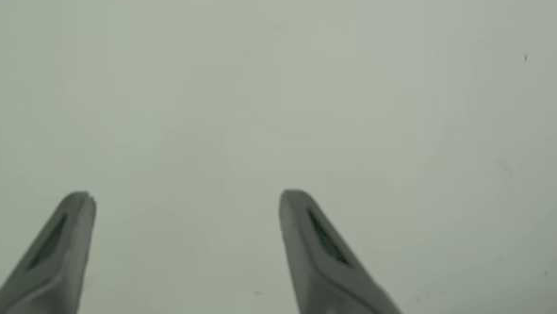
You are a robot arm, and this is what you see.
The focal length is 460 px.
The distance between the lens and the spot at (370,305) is 3.0 inches.
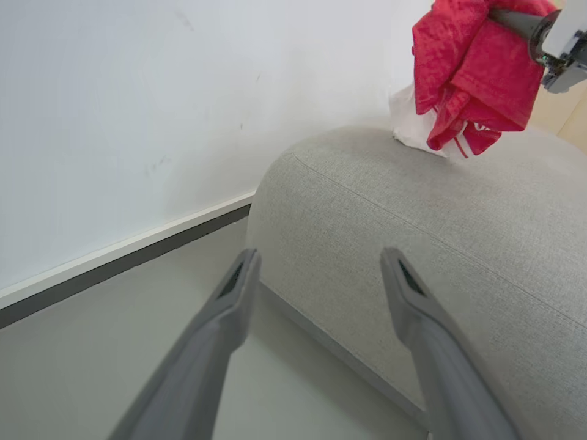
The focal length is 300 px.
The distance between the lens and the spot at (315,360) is 20.8 inches.
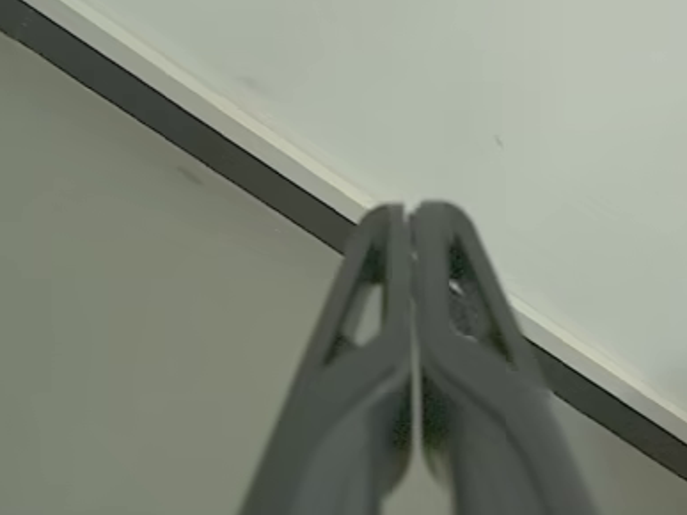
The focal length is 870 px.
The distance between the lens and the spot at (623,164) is 28.3 inches.
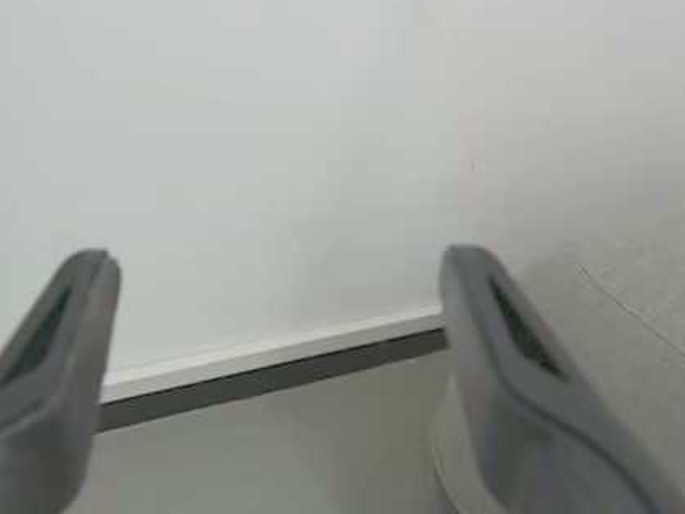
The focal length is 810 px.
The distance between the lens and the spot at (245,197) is 27.5 inches.
